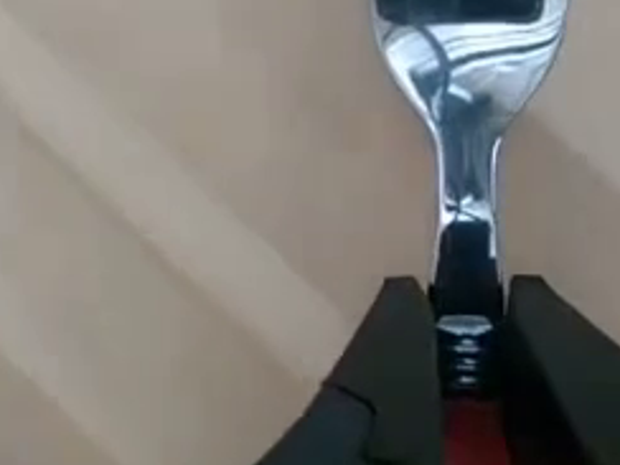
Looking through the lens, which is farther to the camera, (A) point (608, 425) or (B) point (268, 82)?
(B) point (268, 82)

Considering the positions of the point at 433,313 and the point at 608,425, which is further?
the point at 433,313

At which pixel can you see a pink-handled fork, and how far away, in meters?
(466,26), 0.107 meters

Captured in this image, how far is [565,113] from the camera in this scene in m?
0.140

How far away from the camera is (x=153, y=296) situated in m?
0.149

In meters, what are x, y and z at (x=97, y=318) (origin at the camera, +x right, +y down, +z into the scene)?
(-0.037, 0.015, 0.151)

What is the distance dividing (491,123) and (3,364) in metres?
0.098

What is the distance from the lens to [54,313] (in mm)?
152

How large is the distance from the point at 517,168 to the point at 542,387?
6.7 centimetres

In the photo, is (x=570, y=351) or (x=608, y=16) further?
(x=608, y=16)

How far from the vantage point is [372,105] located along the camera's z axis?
0.146 metres

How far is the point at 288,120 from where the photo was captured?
0.486 feet

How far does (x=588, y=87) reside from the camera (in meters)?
0.140

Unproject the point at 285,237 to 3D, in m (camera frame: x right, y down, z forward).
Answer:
(-0.004, 0.001, 0.146)

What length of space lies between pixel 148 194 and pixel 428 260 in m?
0.051

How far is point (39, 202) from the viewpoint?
0.506 feet

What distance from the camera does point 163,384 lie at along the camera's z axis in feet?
0.484

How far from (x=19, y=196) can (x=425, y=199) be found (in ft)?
0.242
